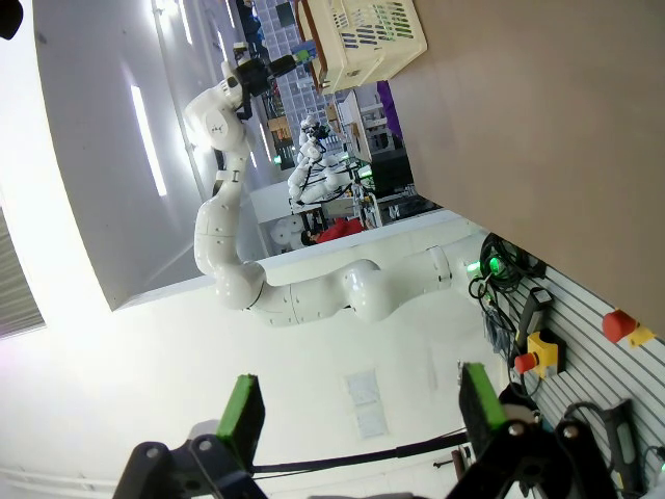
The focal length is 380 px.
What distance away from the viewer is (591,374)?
543mm

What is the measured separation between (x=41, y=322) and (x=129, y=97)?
1864 millimetres

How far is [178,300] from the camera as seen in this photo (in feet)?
6.181

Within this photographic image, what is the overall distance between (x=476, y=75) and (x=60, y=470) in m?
3.993

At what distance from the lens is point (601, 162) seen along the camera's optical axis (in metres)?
0.285

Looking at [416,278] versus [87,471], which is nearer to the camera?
[416,278]

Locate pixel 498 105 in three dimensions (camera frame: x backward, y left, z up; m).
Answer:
(-0.453, -0.228, 0.209)

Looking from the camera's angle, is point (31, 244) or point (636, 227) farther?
point (31, 244)

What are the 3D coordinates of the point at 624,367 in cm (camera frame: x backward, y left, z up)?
(-44.1, -45.8, -17.2)

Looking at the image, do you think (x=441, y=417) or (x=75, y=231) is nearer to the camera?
(x=75, y=231)

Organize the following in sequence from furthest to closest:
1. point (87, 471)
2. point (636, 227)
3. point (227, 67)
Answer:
point (87, 471) → point (227, 67) → point (636, 227)

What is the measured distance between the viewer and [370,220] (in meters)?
3.098

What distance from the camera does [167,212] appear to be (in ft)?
9.771

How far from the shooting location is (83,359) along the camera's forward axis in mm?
2015

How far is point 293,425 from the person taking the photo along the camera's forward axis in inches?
82.65

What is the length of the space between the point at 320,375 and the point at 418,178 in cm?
135.5

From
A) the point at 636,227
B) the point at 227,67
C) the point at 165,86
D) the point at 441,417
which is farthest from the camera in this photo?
the point at 165,86

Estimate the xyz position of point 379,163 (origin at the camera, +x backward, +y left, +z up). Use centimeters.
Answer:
(-268.3, -34.3, 68.9)

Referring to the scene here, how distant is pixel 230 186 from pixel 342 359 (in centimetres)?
129.7

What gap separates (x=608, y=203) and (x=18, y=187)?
2657 mm

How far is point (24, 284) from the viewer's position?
1929 millimetres

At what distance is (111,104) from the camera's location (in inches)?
89.67

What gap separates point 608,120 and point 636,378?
0.406 m
